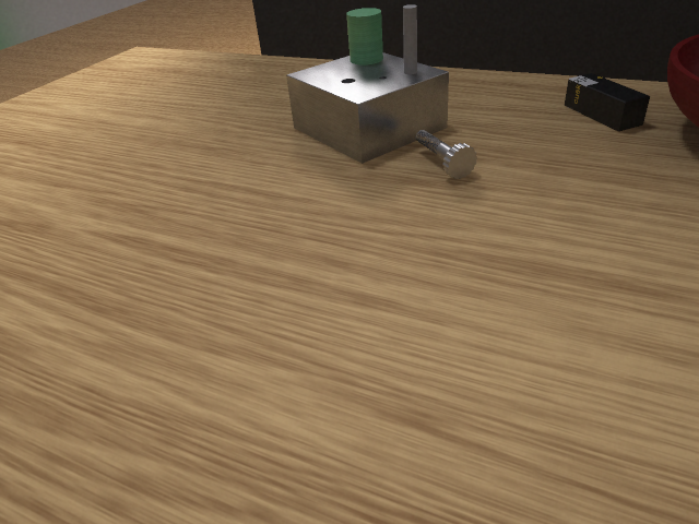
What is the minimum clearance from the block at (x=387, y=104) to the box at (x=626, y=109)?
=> 11 cm
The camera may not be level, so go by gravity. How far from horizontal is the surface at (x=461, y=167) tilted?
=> 90 deg
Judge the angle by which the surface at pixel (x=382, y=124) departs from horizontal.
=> 90 deg
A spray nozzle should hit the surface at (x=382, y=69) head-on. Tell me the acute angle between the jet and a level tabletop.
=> 90 deg
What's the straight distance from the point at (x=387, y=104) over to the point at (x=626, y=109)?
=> 18 cm
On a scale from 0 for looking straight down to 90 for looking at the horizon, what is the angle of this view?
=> 53 deg
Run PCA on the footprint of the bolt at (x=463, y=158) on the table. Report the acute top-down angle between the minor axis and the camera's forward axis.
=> 65 deg
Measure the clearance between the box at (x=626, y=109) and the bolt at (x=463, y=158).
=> 13 cm
